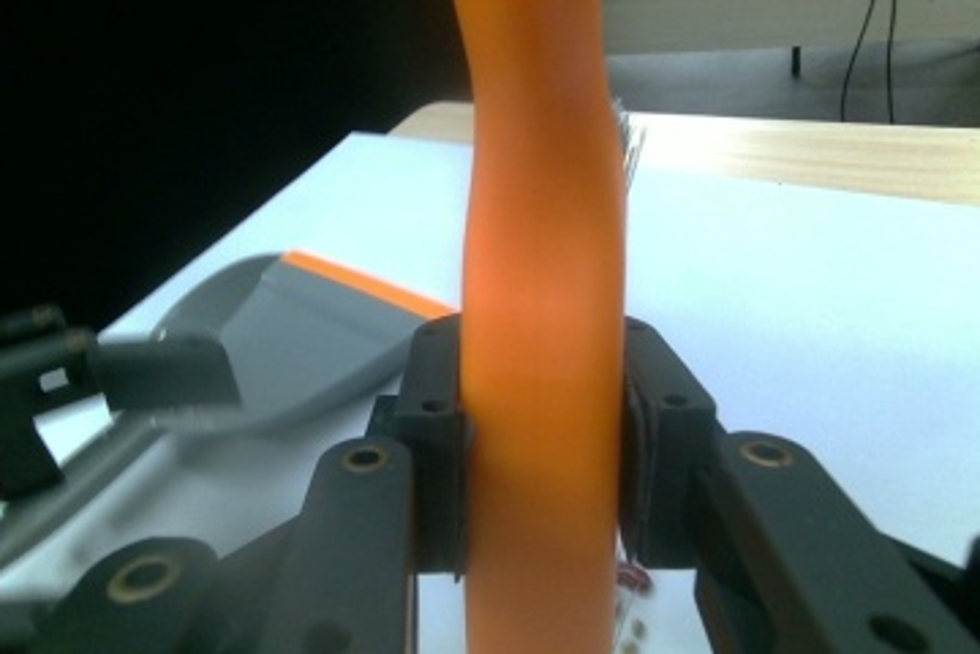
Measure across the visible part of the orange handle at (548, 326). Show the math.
Physical size ≈ 2.2 cm
Edge pixels: (460, 327), (621, 326)
Size in the image = √((621 − 460)² + (327 − 326)²) = 161 px
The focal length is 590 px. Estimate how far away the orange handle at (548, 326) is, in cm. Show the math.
Depth = focal length × physical size / size in the image = 590 × 2.2 / 161 = 8.1 cm
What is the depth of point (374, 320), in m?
0.350
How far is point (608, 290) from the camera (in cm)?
7.9
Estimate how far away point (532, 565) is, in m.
0.084
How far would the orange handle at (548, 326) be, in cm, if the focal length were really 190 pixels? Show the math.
Depth = focal length × physical size / size in the image = 190 × 2.2 / 161 = 2.6 cm
